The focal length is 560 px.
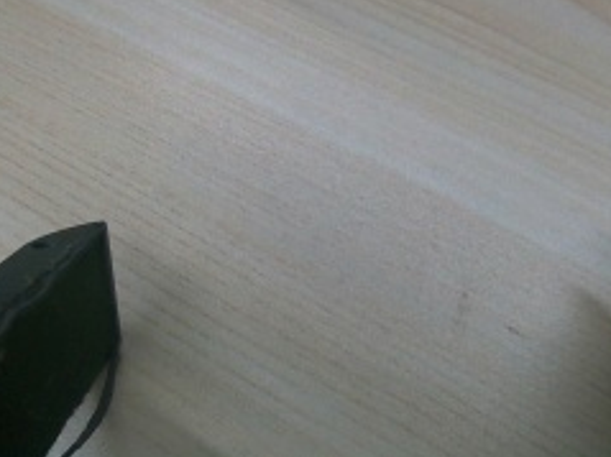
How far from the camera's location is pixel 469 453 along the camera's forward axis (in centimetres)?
9.6

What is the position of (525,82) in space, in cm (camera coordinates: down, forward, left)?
(-3.5, 12.9, -5.2)

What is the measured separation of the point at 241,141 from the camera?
12.4cm

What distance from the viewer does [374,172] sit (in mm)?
120

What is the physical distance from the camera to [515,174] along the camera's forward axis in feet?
0.389

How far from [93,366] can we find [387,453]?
50mm

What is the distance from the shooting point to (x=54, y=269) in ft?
0.235

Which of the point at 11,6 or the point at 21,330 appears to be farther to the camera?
the point at 11,6

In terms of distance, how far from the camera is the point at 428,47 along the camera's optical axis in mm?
135

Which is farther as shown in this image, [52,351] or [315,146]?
[315,146]

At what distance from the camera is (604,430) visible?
97mm

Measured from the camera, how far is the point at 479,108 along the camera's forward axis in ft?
0.415

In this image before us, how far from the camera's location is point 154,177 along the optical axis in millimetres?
121

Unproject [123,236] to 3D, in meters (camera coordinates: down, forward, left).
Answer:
(0.001, 0.115, 0.037)

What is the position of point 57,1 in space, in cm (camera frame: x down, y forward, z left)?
(-6.0, 14.5, 6.5)

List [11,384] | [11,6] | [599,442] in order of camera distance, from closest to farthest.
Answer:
1. [11,384]
2. [599,442]
3. [11,6]

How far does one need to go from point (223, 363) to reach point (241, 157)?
0.045m

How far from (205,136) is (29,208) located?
40 mm

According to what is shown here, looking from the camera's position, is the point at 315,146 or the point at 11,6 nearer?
the point at 315,146

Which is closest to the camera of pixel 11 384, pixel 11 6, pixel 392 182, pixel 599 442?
pixel 11 384

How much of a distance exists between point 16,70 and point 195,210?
61 mm

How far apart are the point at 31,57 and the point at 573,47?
13.4cm
